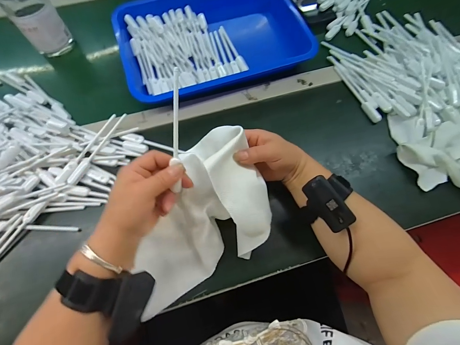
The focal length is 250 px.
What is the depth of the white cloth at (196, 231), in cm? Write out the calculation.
Opposite edges: (241, 127), (142, 321)
Physical span: about 28.7 cm
Apparent span = sqrt((241 - 142)^2 + (321 - 127)^2) = 218 px
Distance from the camera = focal length * physical span / apparent span = 250 * 28.7 / 218 = 32.9 cm
